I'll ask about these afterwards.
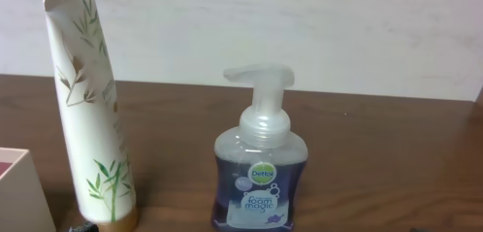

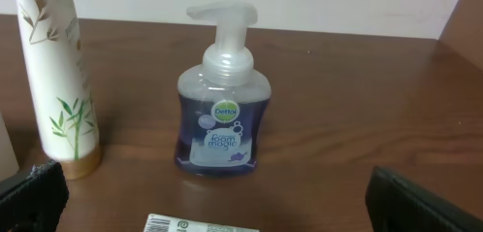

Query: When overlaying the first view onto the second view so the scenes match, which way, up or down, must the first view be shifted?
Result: up
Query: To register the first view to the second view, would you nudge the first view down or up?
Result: up
